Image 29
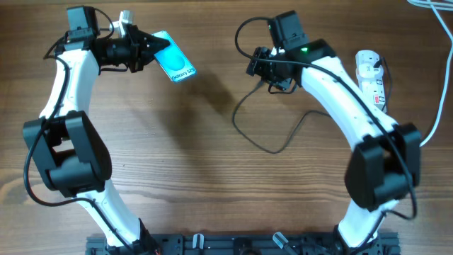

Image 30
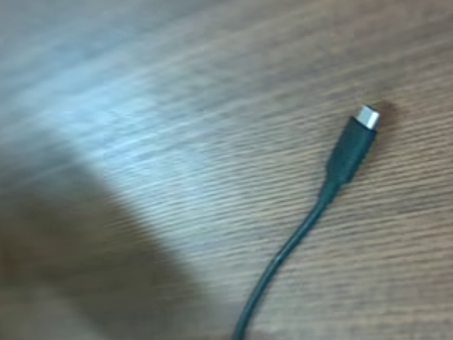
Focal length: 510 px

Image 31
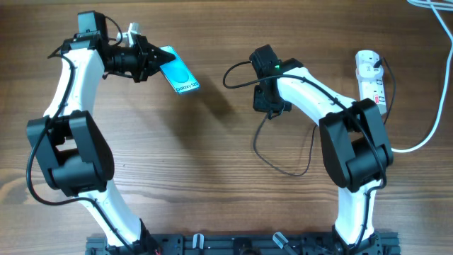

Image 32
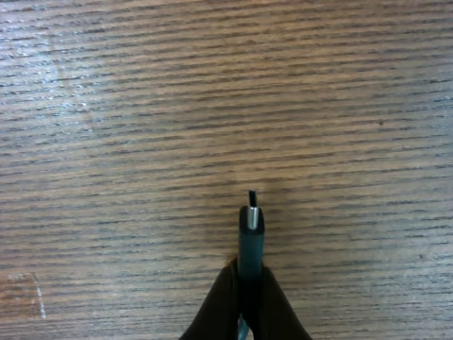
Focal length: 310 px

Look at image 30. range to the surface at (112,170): 9.6 inches
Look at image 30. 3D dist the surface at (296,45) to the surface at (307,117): 1.1 inches
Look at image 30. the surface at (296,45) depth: 8.1 inches
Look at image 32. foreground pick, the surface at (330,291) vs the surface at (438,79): the surface at (438,79)
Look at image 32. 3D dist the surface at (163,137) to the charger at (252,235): 1.4 inches
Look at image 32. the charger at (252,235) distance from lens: 3.2 inches
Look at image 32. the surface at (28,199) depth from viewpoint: 3.7 inches
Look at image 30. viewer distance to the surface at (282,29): 8.1 inches
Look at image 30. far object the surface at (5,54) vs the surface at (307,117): the surface at (5,54)
